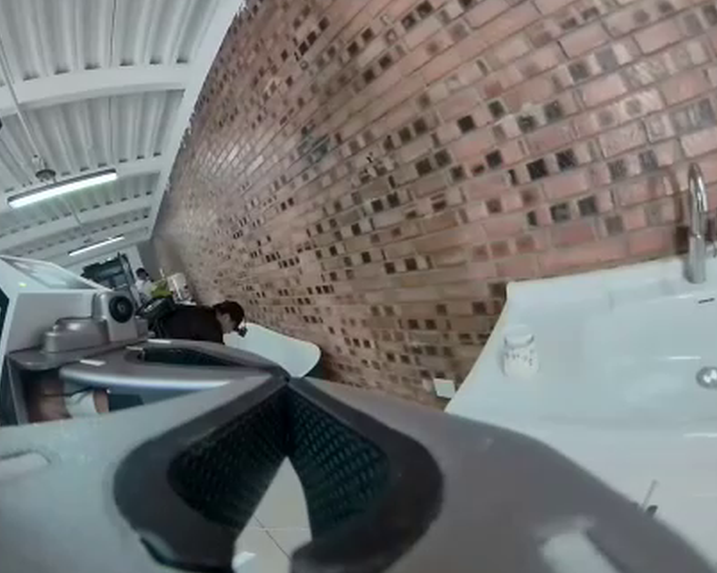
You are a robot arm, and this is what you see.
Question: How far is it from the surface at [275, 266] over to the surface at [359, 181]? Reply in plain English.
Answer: Close to 87.3 centimetres.

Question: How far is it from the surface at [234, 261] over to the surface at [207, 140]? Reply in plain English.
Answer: Close to 100.8 centimetres.

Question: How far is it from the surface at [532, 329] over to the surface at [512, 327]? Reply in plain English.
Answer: Close to 4.8 centimetres.

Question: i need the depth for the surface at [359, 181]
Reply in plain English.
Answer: It's about 99.4 centimetres away.

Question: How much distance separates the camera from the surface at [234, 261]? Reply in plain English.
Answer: I'd estimate 204.7 centimetres.

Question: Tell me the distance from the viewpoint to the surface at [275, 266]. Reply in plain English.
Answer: Around 163.0 centimetres.

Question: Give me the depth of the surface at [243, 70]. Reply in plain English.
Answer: 110.0 centimetres.

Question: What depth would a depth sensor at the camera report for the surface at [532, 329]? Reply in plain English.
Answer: I'd estimate 64.9 centimetres.

